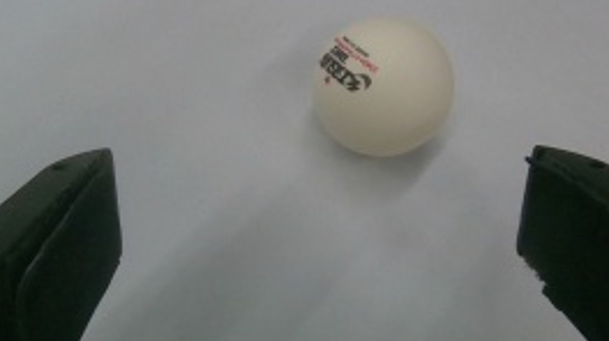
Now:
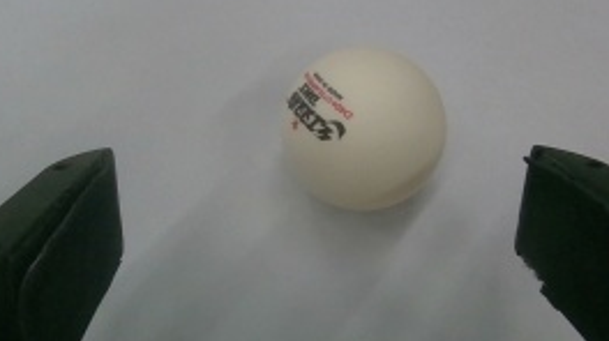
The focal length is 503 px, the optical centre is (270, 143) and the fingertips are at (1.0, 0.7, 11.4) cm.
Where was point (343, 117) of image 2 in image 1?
[369, 70]
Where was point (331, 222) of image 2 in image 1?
[352, 170]
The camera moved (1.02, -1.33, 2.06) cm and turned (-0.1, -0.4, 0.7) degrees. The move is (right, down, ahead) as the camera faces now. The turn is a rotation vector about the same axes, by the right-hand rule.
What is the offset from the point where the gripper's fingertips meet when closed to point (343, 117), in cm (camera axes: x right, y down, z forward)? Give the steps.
Same point in image 1: (369, 70)
Lens distortion: small
Corrected for the turn = (369, 70) rotated by (0.1, 0.4, -0.7) degrees = (372, 68)
Disparity in y = 68 - 117 = -49 px
Pixels from centre = 68 - 143 = -75 px
Depth = (focal length × move down - pixels from centre × move ahead) / disparity = (503 × (-1.33) - (-75) × 2.06) / (-49) = (-668.99 - (-154.5)) / (-49) = -514.49 / (-49) = 10.5 cm
Right of the camera = (x - centre x) × depth / focal length = (343 - 270) × 10.5 / 503 = 1.5 cm
Down from the camera = (y - centre y) × depth / focal length = (117 - 143) × 10.5 / 503 = -0.5 cm
From the fingertips = (right, down, depth) - fingertips = (1.5, -0.5, 10.5) - (1.0, 0.7, 11.4) = (0.5, -1.2, -0.9) cm
Between the fingers? maybe
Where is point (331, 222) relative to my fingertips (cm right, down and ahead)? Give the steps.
Same point in image 1: (352, 170)
Lens distortion: small
Corrected for the turn = (352, 170) rotated by (0.1, 0.4, -0.7) degrees = (356, 168)
Disparity in y = 168 - 222 = -54 px
Pixels from centre = 168 - 143 = 25 px
Depth = (focal length × move down - pixels from centre × move ahead) / disparity = (503 × (-1.33) - 25 × 2.06) / (-54) = (-668.99 - 51.5) / (-54) = -720.49 / (-54) = 13.3 cm
Right of the camera = (x - centre x) × depth / focal length = (331 - 270) × 13.3 / 503 = 1.6 cm
Down from the camera = (y - centre y) × depth / focal length = (222 - 143) × 13.3 / 503 = 2.1 cm
From the fingertips = (right, down, depth) - fingertips = (1.6, 2.1, 13.3) - (1.0, 0.7, 11.4) = (0.6, 1.4, 1.9) cm
Between the fingers? no
